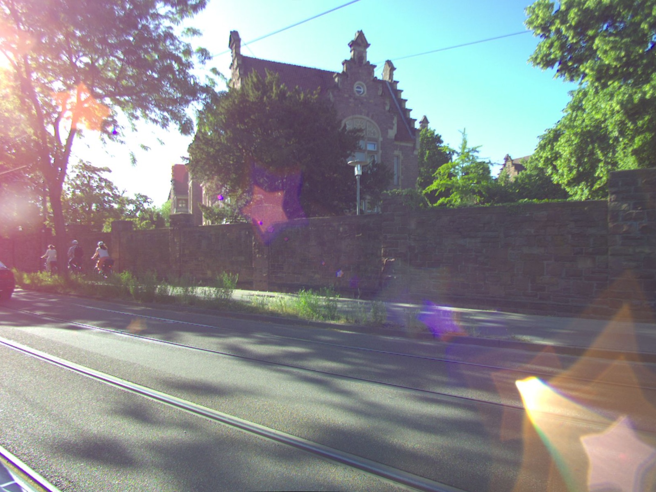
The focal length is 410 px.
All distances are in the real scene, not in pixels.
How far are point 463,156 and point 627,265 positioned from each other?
125 ft

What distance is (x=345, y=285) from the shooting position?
11.6m

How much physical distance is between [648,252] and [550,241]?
155cm

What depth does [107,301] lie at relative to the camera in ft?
39.7

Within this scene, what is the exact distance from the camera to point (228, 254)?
14.3m

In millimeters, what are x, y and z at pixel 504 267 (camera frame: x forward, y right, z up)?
(9298, 3872, -458)

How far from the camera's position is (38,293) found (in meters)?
14.8

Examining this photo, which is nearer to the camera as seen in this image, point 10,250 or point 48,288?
point 48,288

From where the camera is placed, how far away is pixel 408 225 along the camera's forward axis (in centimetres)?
1045

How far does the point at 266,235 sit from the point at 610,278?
898 centimetres

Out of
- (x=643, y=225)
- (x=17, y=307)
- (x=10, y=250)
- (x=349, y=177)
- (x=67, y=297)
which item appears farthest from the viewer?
(x=10, y=250)

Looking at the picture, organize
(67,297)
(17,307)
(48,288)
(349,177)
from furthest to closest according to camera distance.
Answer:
1. (349,177)
2. (48,288)
3. (67,297)
4. (17,307)

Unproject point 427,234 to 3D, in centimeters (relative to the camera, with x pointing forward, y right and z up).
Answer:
(1029, 243, 28)

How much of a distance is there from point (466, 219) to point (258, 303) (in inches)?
205

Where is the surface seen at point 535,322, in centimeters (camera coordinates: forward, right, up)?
(789, 384, -139)

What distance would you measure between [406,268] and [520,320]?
2.96 meters

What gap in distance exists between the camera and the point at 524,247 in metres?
9.10

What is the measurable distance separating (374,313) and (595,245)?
446cm

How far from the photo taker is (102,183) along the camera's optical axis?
4233cm

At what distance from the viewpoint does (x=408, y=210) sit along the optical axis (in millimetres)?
10502

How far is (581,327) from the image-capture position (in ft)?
24.5

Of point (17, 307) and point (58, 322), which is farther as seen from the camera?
point (17, 307)

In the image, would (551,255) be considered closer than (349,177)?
Yes
